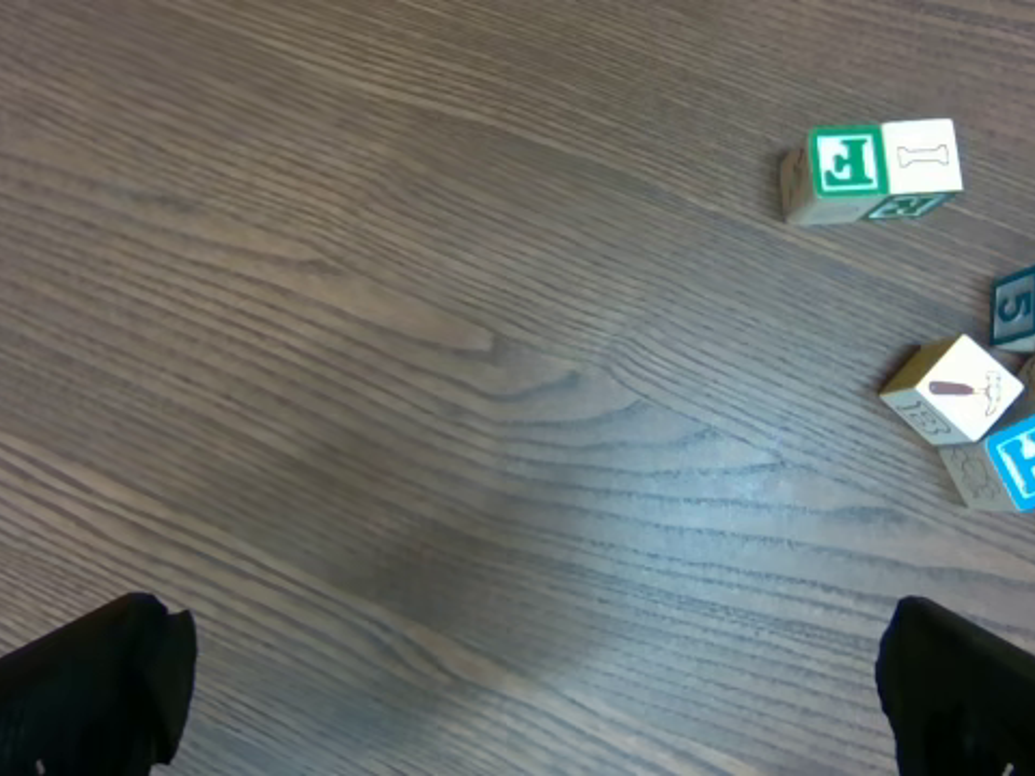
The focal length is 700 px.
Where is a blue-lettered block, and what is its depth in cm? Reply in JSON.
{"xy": [1016, 470], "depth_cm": 26.1}
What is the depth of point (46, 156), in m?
0.318
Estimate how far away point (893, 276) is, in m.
0.304
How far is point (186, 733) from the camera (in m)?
0.282
